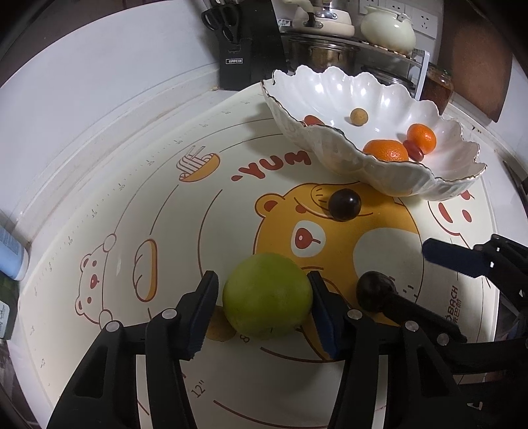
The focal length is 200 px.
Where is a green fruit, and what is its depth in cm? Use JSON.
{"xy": [267, 295], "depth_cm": 8.8}
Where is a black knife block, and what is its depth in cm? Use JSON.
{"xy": [244, 49], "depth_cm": 28.2}
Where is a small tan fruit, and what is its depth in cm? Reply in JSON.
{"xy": [219, 324], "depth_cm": 10.3}
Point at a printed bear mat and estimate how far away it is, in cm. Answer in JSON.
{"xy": [164, 205], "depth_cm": 18.3}
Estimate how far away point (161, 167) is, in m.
0.219
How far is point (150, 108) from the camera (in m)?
0.291
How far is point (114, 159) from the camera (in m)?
0.247
